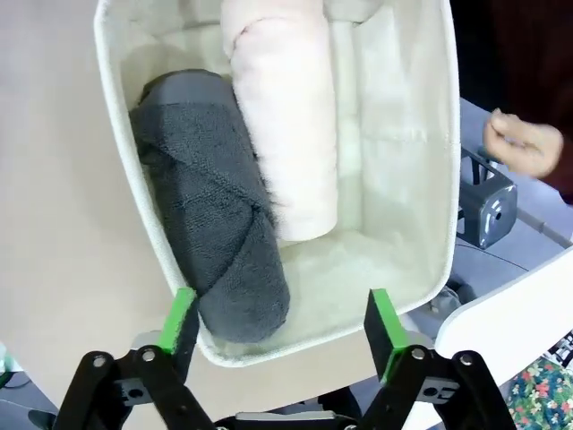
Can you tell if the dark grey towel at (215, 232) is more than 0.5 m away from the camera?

No.

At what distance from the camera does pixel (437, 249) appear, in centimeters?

Approx. 26.6 cm.

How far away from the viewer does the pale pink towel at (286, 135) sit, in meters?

Approx. 0.230 m.

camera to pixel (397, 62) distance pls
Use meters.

Approx. 0.246 m.

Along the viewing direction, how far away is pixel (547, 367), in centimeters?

Approx. 103.8 cm.

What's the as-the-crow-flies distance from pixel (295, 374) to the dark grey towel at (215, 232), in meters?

Approx. 0.335 m.

